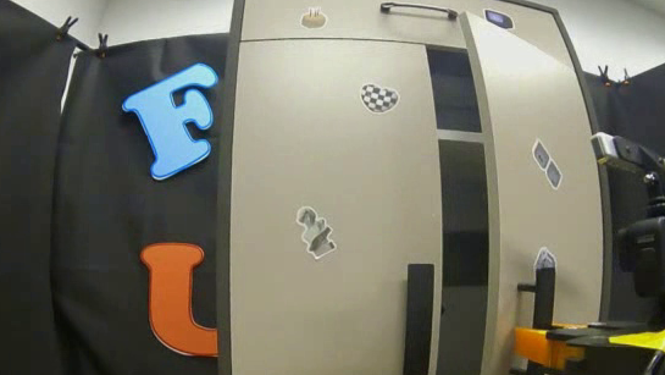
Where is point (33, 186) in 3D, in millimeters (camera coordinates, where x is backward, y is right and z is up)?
(-772, -735, 50)

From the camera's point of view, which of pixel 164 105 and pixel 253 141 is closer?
pixel 253 141

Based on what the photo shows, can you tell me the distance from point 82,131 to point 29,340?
0.649 metres

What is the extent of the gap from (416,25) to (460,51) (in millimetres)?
78

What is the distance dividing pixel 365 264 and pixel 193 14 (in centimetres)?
132.2

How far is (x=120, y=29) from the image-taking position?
1252 millimetres

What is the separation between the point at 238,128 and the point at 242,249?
17.1 cm

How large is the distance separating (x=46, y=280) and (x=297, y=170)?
775 mm

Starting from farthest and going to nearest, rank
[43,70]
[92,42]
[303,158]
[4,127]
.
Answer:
[92,42] > [43,70] > [4,127] > [303,158]

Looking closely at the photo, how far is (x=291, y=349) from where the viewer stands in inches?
16.44

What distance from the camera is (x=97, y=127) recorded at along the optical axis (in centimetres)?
95.1

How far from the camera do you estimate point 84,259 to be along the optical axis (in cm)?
84.4

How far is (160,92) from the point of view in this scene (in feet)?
3.231

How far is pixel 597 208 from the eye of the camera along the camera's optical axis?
1.438 ft

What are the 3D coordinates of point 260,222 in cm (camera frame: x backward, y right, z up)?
(-45.0, -8.4, -4.6)

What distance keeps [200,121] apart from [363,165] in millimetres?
639

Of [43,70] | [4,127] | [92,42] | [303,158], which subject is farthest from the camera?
[92,42]

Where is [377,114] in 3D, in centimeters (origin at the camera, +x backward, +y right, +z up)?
(-49.4, 5.8, 10.8)

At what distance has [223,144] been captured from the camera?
1.545 feet

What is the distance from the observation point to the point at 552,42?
1.796 feet

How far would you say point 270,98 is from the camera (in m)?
0.490

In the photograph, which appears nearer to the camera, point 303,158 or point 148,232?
point 303,158

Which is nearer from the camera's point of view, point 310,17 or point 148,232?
point 310,17
